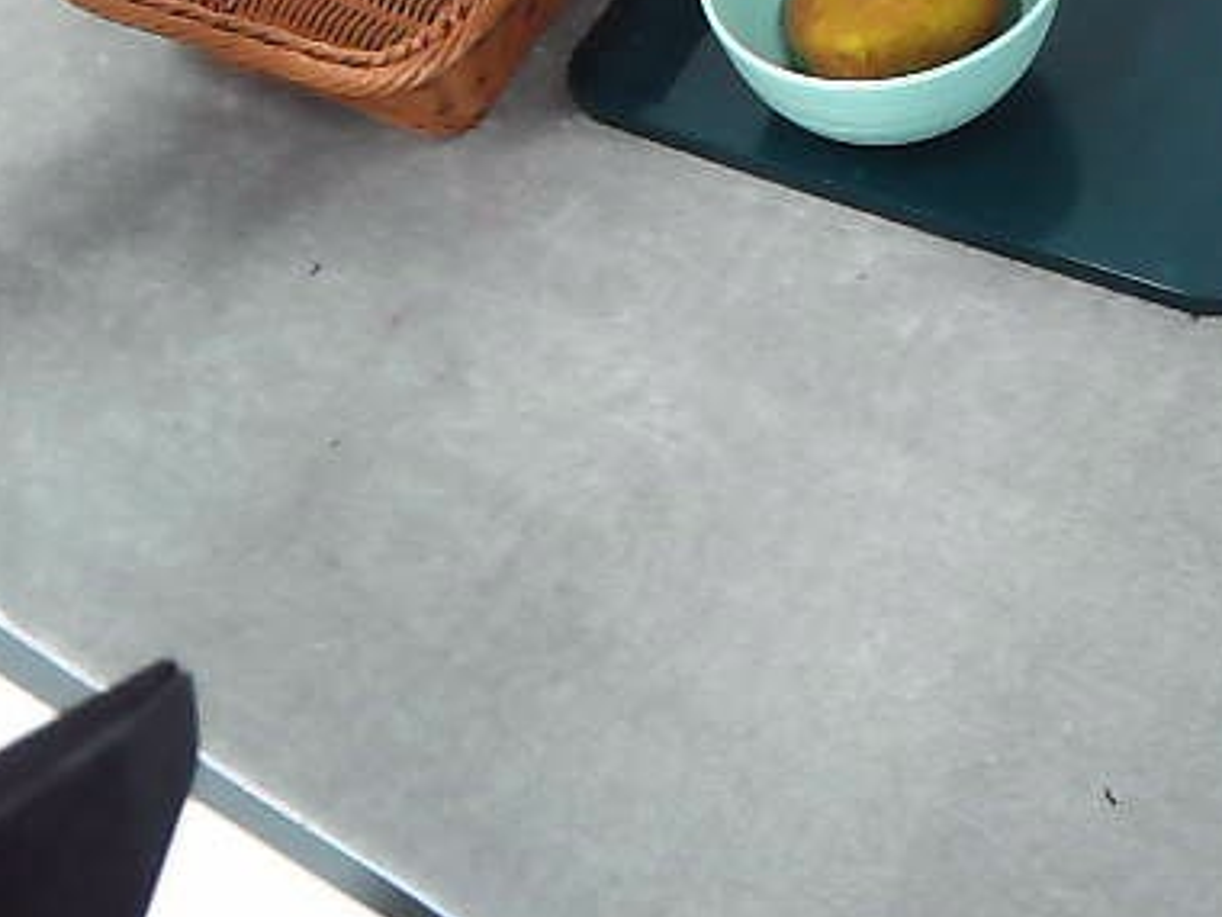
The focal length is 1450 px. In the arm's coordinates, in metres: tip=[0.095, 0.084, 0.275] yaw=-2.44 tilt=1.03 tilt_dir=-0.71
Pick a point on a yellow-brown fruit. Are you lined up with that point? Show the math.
Yellow-brown fruit: at (895, 1)
Spot straight below the gripper: below the image
Error right in the image ≈ 0.004 m
Error up in the image ≈ 0.323 m
Image right, in the arm's axes = (cos(yaw), sin(yaw)) = (cos(-2.44), sin(-2.44)) = (-0.764, -0.645)
Image up, in the arm's axes = (-sin(yaw), cos(yaw)) = (0.645, -0.764)
Move = error right · image right + error up · image up = 0.004 · (-0.764, -0.645) + 0.323 · (0.645, -0.764) = (0.205, -0.249) m
New position = tip + move = (0.095, 0.084) + (0.205, -0.249) = (0.300, -0.165) m
Length of the move = √(0.205² + (-0.249)²) = 0.323 m
Lined up (within 0.02 m)? 0.323 ≥ 0.02, so no
